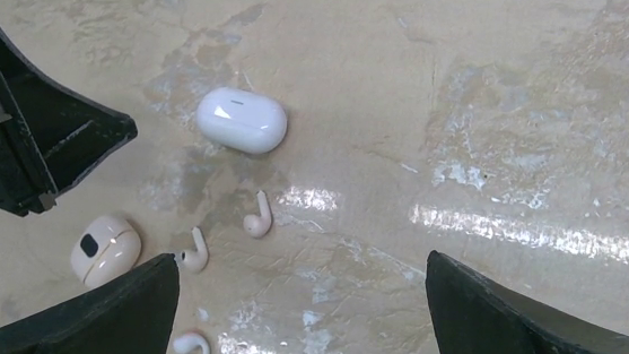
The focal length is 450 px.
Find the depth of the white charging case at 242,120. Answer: 29.0 cm
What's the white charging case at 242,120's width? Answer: 3.7 cm
